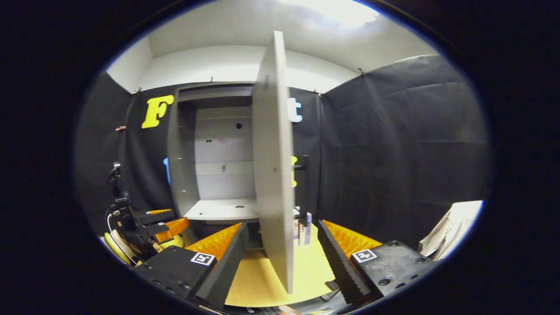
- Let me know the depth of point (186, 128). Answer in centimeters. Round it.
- About 56 cm.
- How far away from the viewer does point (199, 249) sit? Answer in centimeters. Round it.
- Roughly 8 cm from the viewpoint.
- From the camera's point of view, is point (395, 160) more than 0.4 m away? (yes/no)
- yes
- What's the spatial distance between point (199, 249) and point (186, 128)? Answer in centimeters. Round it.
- Looks like 68 cm.
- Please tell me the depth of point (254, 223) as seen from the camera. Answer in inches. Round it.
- It's 31 in away.
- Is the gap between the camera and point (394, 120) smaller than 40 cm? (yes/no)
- no
